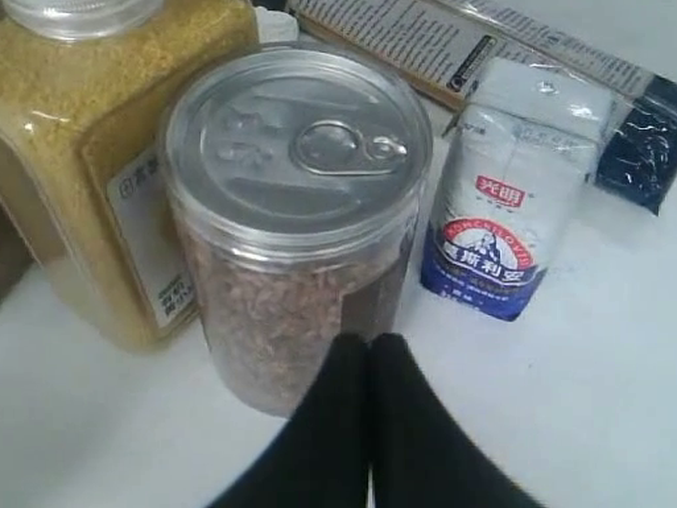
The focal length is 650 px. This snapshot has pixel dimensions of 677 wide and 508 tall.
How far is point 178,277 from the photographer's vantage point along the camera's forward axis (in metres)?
0.248

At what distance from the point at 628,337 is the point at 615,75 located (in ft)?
0.476

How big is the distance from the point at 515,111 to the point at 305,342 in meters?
0.101

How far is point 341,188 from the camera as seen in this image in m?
0.171

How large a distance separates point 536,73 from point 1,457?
0.234 meters

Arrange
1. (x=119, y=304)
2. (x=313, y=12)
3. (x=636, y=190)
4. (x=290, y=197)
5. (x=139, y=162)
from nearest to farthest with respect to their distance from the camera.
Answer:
(x=290, y=197)
(x=139, y=162)
(x=119, y=304)
(x=636, y=190)
(x=313, y=12)

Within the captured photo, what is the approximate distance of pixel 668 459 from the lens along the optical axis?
0.250 m

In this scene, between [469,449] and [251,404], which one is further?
[251,404]

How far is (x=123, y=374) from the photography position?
0.865ft

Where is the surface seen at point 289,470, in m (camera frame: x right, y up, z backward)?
(-0.005, -0.024, -0.076)

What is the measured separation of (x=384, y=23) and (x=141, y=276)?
21.2 cm

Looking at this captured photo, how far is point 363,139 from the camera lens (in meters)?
0.180

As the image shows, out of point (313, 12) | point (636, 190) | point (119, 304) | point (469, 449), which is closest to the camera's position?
point (469, 449)

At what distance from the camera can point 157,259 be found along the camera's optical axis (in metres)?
0.229

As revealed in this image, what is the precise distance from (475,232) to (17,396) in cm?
18.4

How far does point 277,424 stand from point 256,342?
0.060 meters

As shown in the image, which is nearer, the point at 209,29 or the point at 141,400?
the point at 209,29

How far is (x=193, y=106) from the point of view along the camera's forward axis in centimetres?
17.9

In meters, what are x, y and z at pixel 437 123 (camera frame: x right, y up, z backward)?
(0.053, 0.070, -0.344)

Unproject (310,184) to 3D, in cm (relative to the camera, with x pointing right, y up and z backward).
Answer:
(-0.7, 1.9, -17.2)

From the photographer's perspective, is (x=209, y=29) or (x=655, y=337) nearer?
(x=209, y=29)

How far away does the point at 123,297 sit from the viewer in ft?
0.747

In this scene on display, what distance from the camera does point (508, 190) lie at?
0.216 metres
